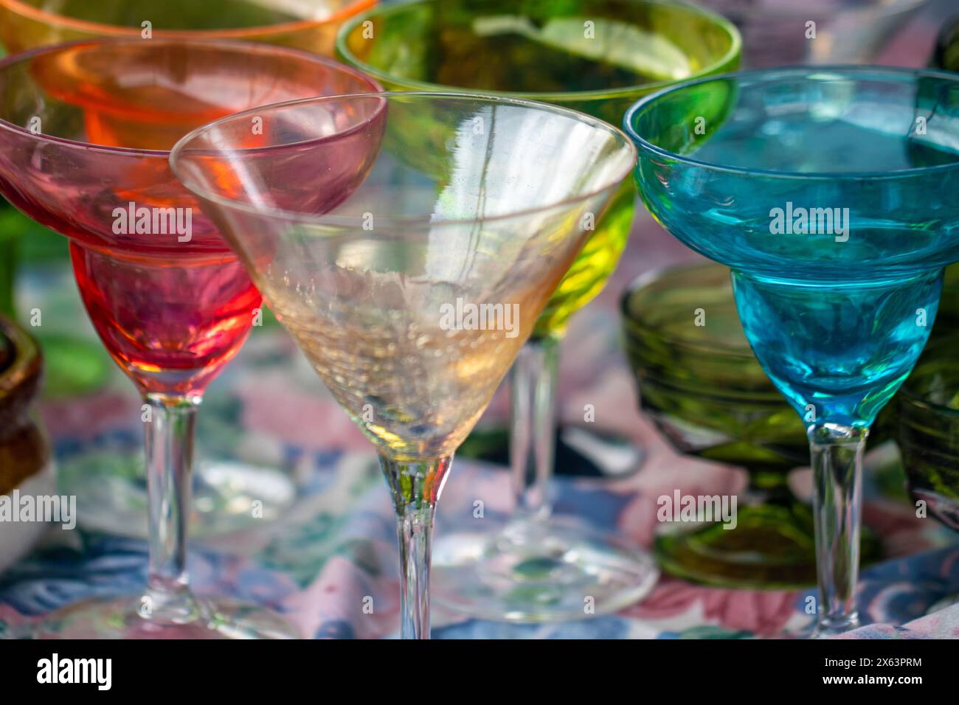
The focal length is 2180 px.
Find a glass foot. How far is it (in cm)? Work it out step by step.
Position in the image: (141, 627)
Edge pixels: (41, 622), (294, 627)
Span in pixels = sqrt((294 - 41)**2 + (627 - 622)**2) = 253 px
Real span ~ 7.1 cm
Distance = focal length * real span / span in pixels = 2180 * 7.1 / 253 = 61.2 cm
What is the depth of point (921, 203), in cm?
51.5
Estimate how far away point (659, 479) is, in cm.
69.2
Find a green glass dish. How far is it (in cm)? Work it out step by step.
Position in the image: (722, 428)
Edge pixels: (665, 270), (777, 586)
Span in pixels = sqrt((777 - 665)**2 + (586 - 270)**2) = 335 px
Real span ~ 10.0 cm
Distance = focal length * real span / span in pixels = 2180 * 10.0 / 335 = 65.1 cm
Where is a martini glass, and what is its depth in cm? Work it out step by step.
Position in the image: (409, 258)
Edge pixels: (397, 93), (428, 634)
Span in pixels = sqrt((428 - 397)**2 + (634 - 93)**2) = 542 px
Real span ~ 12.9 cm
Distance = focal length * real span / span in pixels = 2180 * 12.9 / 542 = 51.9 cm
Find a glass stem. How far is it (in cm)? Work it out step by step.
Position in the image: (169, 507)
Edge pixels: (169, 396), (169, 622)
Span in pixels = 622 - 396 = 226 px
Real span ~ 6.3 cm
Distance = focal length * real span / span in pixels = 2180 * 6.3 / 226 = 60.8 cm
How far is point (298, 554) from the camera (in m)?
0.65
